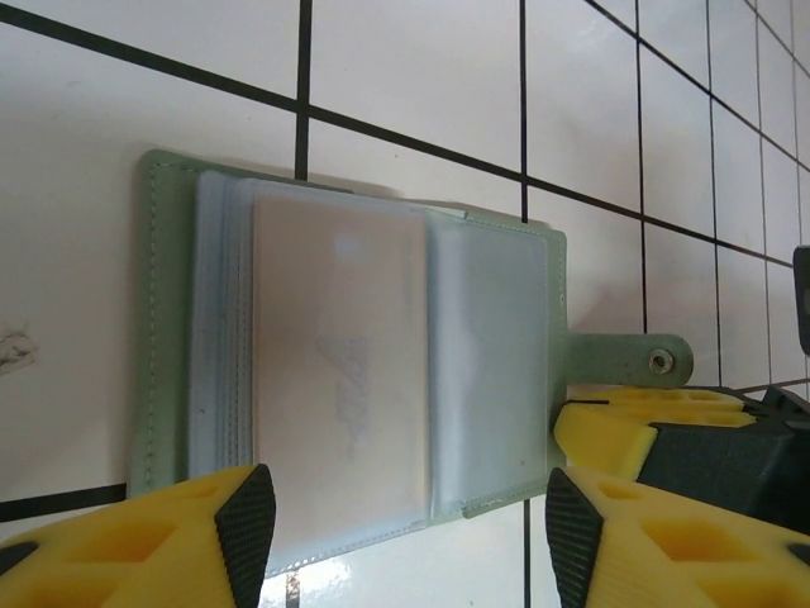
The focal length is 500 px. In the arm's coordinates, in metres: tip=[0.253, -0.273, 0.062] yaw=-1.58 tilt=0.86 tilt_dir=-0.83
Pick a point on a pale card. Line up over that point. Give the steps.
Pale card: at (336, 367)
Where the gripper would land: (299, 453)
Error right in the picture ≈ 0.011 m
Error up in the picture ≈ 0.021 m
Picture right, in the arm's axes = (cos(yaw), sin(yaw)) = (cos(-1.58), sin(-1.58)) = (-0.009, -1.000)
Picture up, in the arm's axes = (-sin(yaw), cos(yaw)) = (1.000, -0.009)
Move = error right * picture right + error up * picture up = 0.011 * (-0.009, -1.000) + 0.021 * (1.000, -0.009) = (0.021, -0.011) m
Goal = tip + move = (0.253, -0.273) + (0.021, -0.011) = (0.274, -0.284) m
Length of the move = sqrt(0.021^2 + (-0.011)^2) = 0.024 m
Lined up to begin with (within 0.02 m)? 0.024 >= 0.02, so no
